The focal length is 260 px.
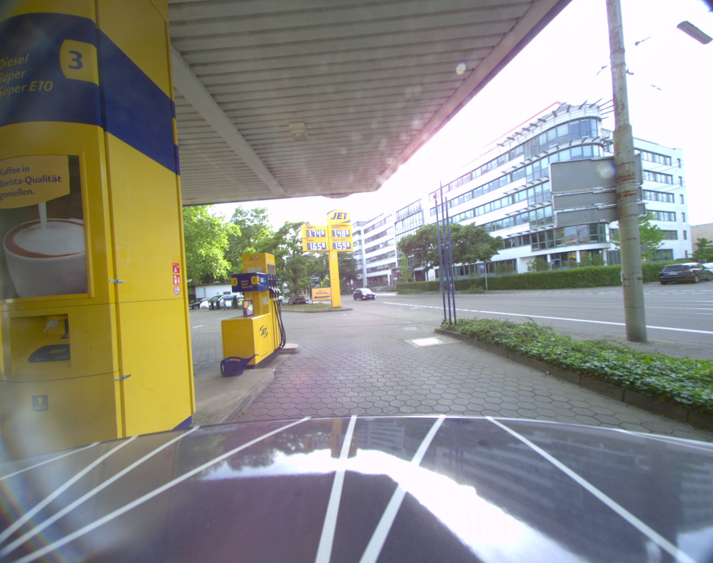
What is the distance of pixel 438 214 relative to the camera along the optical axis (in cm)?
842

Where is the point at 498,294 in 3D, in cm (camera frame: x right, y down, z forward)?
(1460, 132, 2696)

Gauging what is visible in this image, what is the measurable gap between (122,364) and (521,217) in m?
43.7

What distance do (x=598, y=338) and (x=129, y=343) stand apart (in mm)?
10034

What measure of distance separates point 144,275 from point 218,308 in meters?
28.0

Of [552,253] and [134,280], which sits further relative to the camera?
[552,253]

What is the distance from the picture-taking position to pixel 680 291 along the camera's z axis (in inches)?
668

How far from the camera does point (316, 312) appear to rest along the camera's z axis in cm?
1886

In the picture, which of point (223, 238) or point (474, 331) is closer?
point (474, 331)

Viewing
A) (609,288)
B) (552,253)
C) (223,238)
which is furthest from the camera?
(223,238)

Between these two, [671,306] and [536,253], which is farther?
[536,253]

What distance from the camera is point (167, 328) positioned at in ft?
8.28

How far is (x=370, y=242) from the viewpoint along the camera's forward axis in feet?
263

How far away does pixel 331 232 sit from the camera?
20868 mm

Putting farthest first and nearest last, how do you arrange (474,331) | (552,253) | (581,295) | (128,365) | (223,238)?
(223,238) > (552,253) > (581,295) > (474,331) > (128,365)

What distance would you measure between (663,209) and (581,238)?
2653cm

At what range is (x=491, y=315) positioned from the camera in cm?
1289

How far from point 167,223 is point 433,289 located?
42.5m

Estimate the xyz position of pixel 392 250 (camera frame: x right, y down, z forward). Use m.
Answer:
(9.51, -7.95, 68.42)

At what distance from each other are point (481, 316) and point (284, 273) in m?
16.6

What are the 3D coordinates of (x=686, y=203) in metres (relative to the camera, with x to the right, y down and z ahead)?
(57.58, -13.57, 46.31)

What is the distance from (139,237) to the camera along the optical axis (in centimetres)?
228

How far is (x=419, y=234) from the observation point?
34.9 metres
